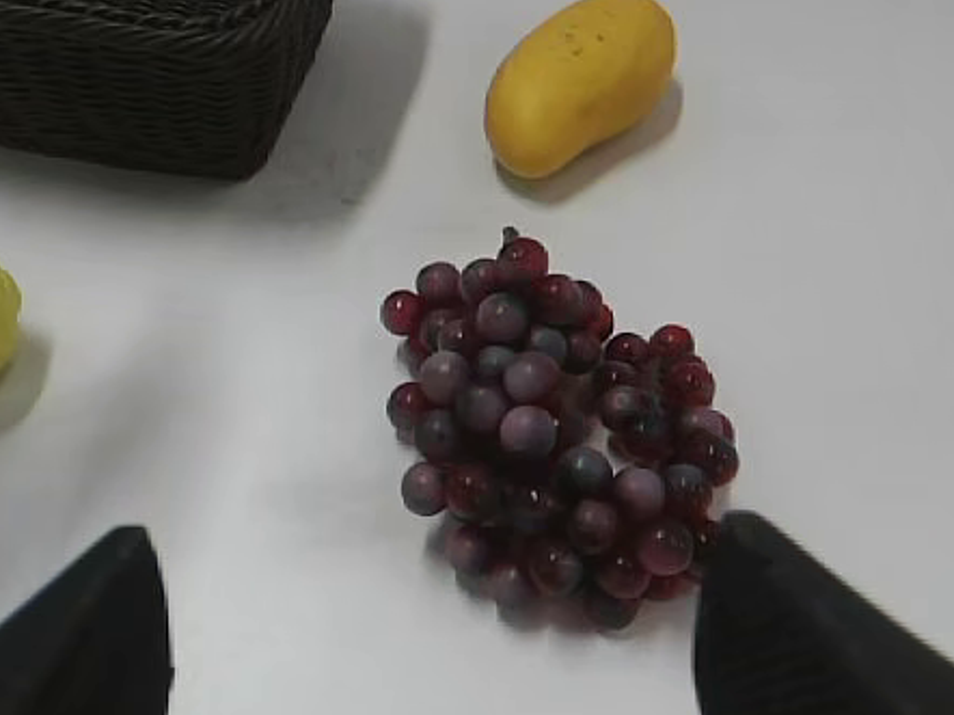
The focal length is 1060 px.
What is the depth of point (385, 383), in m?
0.389
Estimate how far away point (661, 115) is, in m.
0.467
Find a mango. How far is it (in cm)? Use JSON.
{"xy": [579, 78], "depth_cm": 41.9}
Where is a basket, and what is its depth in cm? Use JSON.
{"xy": [102, 18], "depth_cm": 38.5}
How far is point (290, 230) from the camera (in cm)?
44.1
